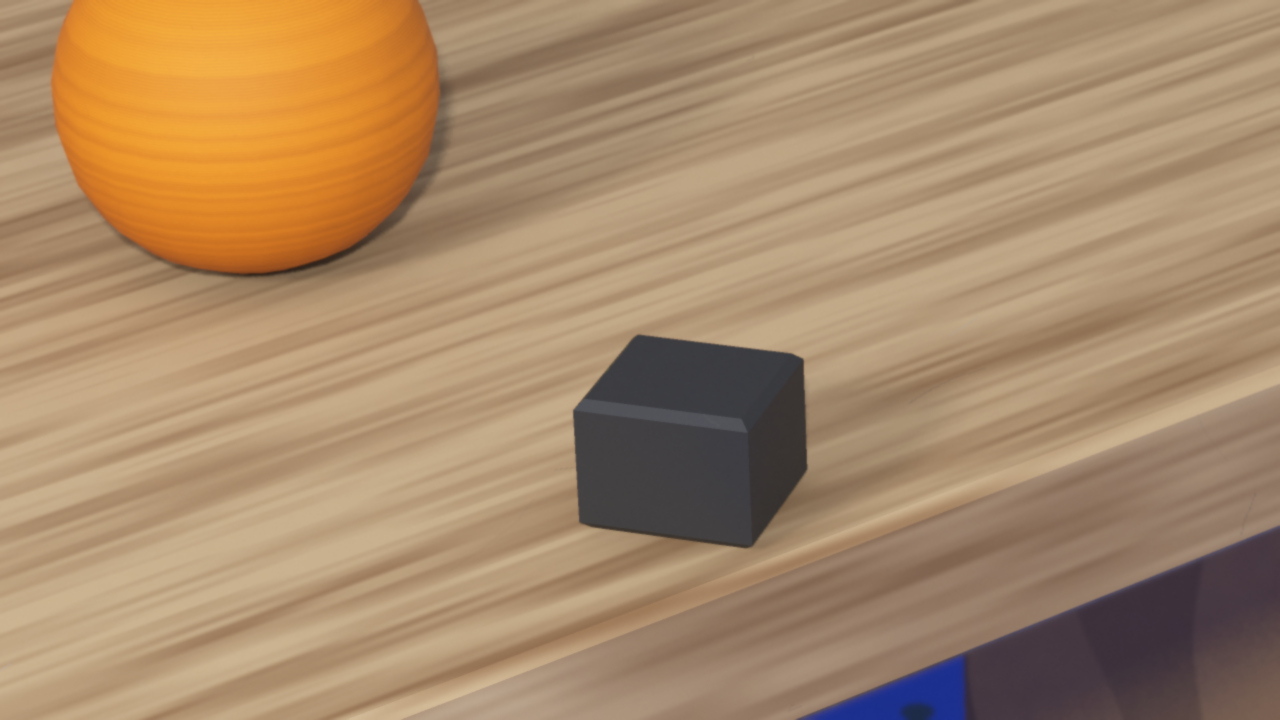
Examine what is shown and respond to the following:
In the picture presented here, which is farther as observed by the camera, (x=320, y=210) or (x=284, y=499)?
(x=320, y=210)

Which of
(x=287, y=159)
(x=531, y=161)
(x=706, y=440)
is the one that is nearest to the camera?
(x=706, y=440)

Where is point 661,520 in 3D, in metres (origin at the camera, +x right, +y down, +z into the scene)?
(0.003, 0.024, 0.756)

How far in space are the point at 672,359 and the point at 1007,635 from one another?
0.236 feet

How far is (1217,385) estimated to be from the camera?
0.80 metres

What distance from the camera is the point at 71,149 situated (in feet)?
2.74

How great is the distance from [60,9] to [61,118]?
0.435ft

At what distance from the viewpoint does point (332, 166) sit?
822mm

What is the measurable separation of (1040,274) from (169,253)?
14.7 centimetres

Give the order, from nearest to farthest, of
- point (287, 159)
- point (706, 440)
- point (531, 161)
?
point (706, 440)
point (287, 159)
point (531, 161)

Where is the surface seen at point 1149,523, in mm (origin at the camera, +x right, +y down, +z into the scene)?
(81, 26, 794)

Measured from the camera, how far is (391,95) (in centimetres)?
82.6

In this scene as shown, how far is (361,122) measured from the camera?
82.2cm

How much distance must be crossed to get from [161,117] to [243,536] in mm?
86

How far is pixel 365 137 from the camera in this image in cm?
82.4

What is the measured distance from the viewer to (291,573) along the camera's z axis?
0.75 metres

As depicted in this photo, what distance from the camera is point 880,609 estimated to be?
76.5 cm

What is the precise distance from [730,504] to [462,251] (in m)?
0.12

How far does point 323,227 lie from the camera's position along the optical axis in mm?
830

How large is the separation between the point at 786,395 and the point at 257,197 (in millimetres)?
110

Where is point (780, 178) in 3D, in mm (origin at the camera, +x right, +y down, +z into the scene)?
(25, -32, 876)

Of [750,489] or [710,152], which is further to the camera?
[710,152]

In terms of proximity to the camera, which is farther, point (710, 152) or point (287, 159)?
point (710, 152)
